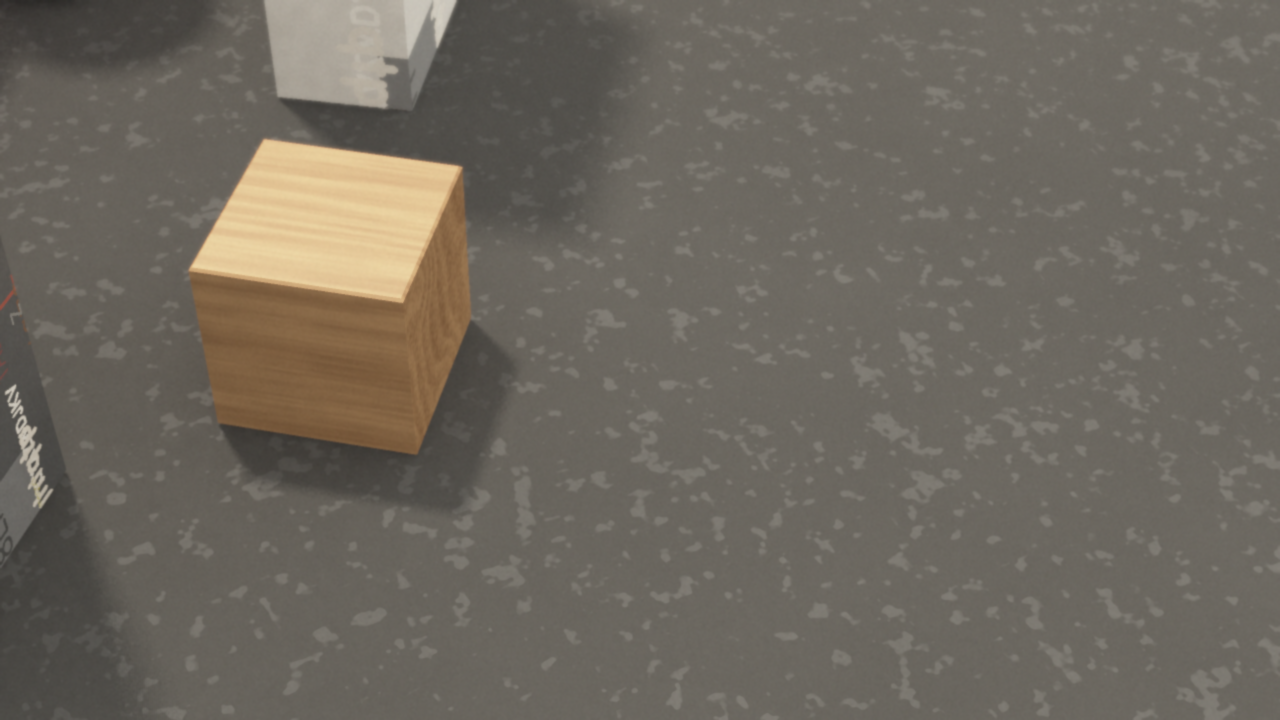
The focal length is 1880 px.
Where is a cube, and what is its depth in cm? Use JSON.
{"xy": [335, 295], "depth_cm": 37.8}
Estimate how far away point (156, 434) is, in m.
0.410
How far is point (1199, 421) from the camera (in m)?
0.419
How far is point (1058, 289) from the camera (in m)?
0.451
